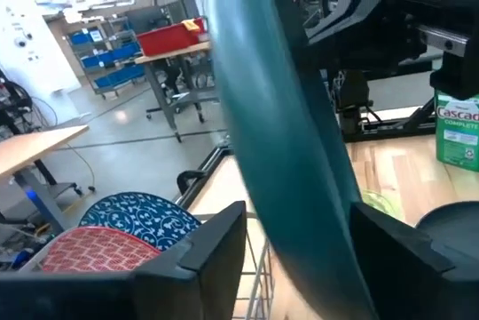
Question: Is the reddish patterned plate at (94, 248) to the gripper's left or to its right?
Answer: Left.

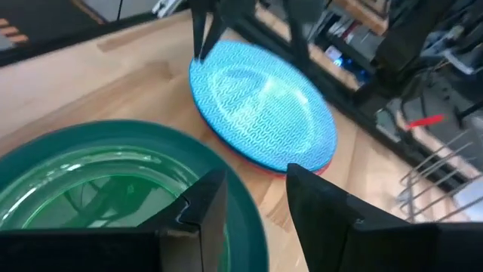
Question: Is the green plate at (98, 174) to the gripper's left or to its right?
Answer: Left.

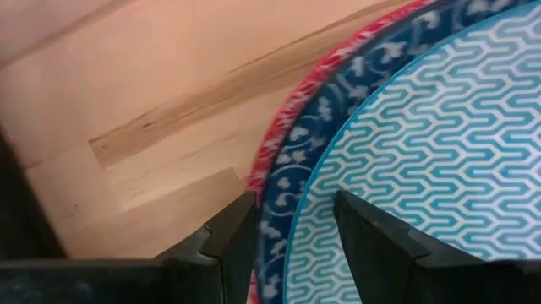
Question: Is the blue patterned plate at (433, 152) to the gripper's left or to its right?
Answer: Right.

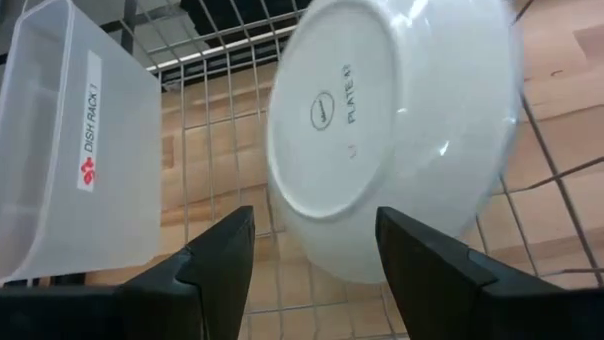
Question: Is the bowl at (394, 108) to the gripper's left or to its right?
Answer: Right.

